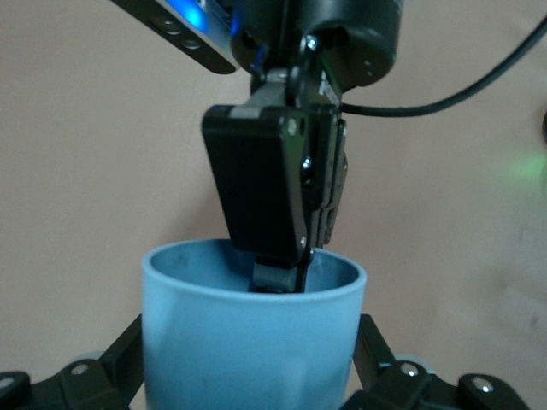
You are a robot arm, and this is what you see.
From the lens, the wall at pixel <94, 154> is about 45.1 centimeters away.
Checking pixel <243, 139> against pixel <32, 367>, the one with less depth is pixel <243, 139>.
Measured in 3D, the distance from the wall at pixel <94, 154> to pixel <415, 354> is 56.2 centimeters.
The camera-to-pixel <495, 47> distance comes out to 63.4 centimeters.
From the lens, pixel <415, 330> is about 52.2 centimeters away.
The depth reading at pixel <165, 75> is 48.6 centimeters.
